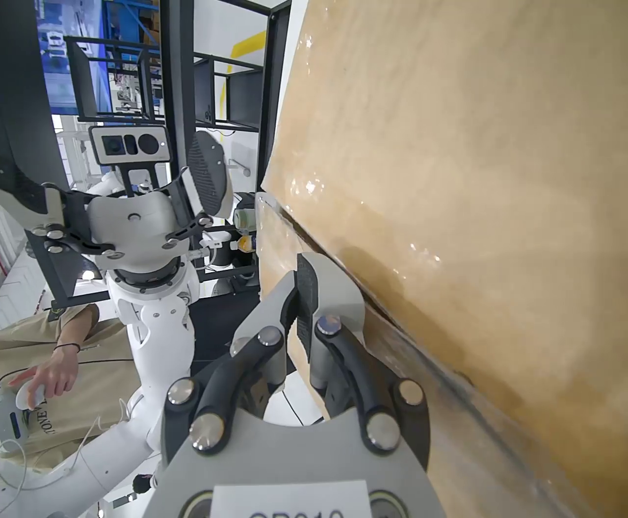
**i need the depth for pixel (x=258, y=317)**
Approximately 9.4 centimeters.

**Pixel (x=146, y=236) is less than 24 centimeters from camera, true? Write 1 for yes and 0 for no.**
1

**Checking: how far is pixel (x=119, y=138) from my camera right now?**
Its depth is about 21.2 centimeters.

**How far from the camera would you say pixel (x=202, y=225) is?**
Estimated at 18.5 centimeters.

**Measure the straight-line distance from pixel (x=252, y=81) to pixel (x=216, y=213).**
149.0 centimeters or so.

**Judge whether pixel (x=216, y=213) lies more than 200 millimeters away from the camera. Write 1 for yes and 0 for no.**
0

